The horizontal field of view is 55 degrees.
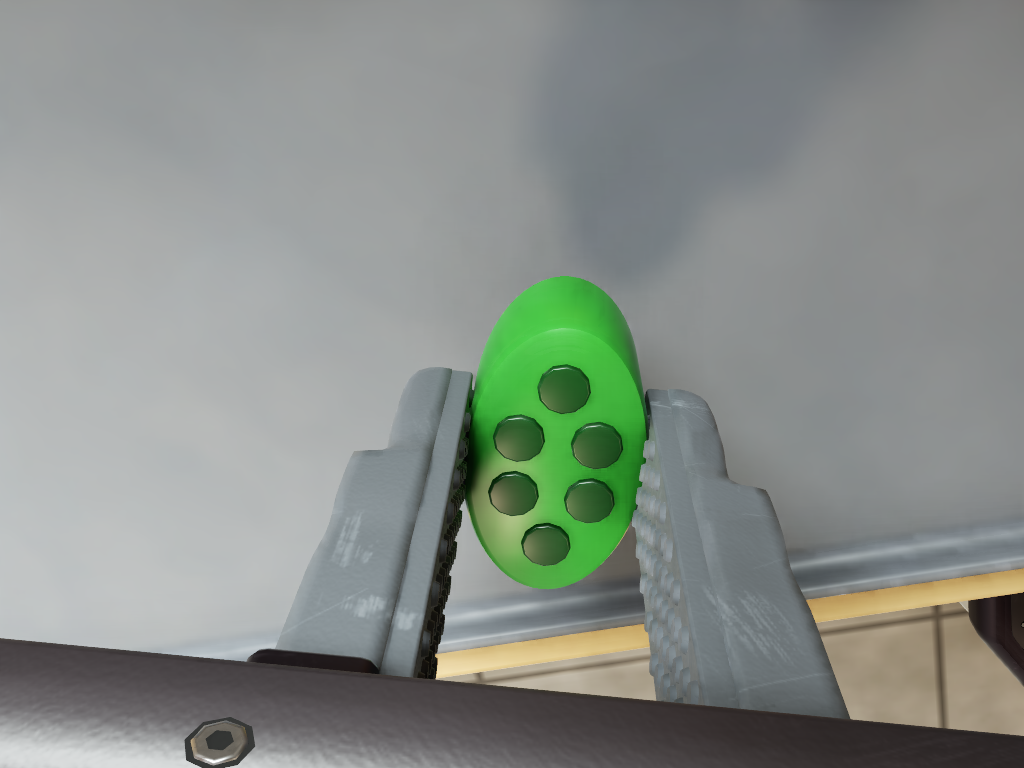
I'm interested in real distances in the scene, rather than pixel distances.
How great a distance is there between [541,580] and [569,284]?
49mm

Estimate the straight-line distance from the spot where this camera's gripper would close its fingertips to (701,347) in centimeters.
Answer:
6.0

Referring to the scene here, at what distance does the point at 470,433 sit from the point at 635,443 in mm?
25

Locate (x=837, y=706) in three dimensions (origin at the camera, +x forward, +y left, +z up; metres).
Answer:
(0.095, -0.032, -0.031)

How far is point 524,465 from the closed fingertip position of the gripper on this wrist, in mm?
13

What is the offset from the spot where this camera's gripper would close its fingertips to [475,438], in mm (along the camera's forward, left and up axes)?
(-13, 13, 0)

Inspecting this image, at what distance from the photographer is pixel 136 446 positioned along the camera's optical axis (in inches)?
8.95

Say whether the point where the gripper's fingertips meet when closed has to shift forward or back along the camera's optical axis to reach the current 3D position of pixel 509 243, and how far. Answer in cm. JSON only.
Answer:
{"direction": "forward", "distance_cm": 3.8}

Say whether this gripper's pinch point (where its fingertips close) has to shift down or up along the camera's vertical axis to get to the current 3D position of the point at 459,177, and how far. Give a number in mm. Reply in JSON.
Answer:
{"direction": "up", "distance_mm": 50}

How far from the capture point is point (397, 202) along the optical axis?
199 millimetres

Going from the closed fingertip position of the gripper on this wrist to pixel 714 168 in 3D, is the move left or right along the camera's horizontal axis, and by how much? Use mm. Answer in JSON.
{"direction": "right", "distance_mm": 33}

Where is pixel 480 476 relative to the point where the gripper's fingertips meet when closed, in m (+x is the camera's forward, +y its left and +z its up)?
(-0.010, 0.012, -0.007)

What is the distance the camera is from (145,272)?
0.208m

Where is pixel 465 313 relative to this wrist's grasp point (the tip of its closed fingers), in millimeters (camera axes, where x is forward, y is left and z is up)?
(46, 17, 23)

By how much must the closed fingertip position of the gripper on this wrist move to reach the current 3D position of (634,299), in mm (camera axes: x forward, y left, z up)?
(42, -19, 26)

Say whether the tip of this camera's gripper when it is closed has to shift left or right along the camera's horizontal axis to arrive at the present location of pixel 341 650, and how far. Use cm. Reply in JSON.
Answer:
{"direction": "left", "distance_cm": 2.4}

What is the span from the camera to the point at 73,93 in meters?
0.193

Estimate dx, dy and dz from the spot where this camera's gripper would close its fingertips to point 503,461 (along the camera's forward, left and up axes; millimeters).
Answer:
(-12, 8, -4)

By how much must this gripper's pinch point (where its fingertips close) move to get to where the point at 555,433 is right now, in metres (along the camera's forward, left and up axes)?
(-0.014, 0.000, 0.000)

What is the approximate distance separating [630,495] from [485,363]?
31 millimetres
